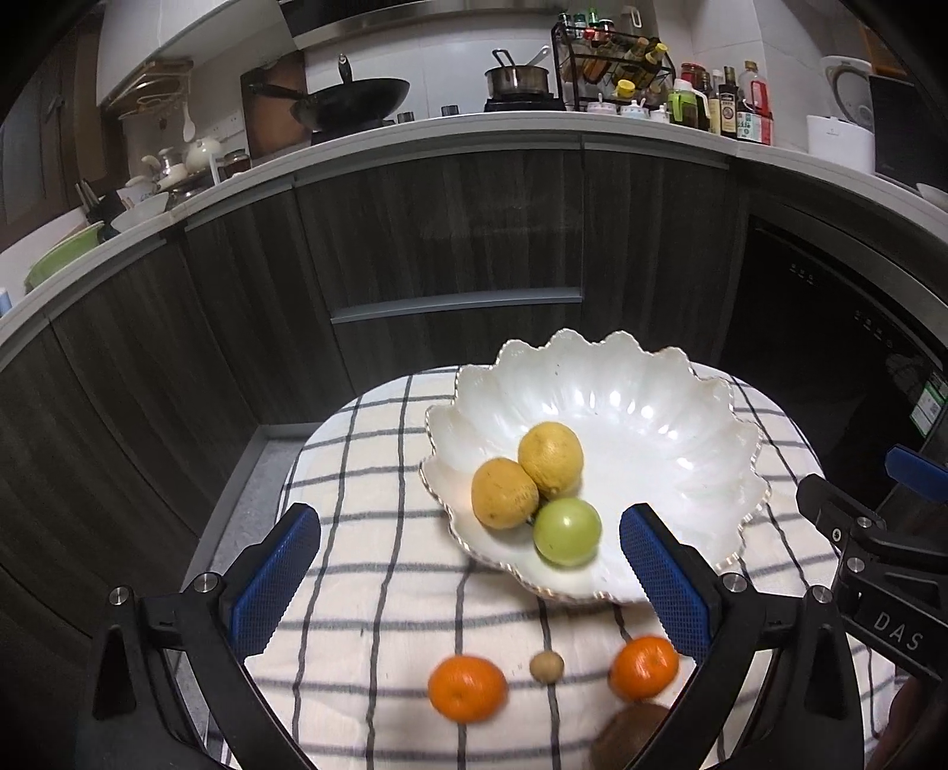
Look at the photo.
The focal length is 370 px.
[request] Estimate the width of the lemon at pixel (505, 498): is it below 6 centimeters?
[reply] Yes.
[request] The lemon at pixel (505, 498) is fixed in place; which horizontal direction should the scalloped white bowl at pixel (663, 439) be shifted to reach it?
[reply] left
